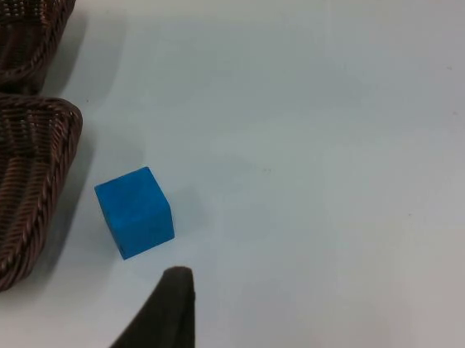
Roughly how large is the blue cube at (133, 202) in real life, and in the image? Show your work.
Physical size ~ 6.7 cm
Edge pixels: (123, 176), (151, 248)
Size in pixels = sqrt((151 - 123)**2 + (248 - 176)**2) = 77 px
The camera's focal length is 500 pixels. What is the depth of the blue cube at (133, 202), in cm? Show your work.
Depth = focal length * physical size / size in pixels = 500 * 6.7 / 77 = 43.5 cm
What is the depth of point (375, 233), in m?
0.45
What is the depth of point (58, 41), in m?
0.54
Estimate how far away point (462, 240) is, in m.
0.44
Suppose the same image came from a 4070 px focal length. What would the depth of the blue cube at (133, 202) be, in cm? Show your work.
Depth = focal length * physical size / size in pixels = 4070 * 6.7 / 77 = 354.1 cm
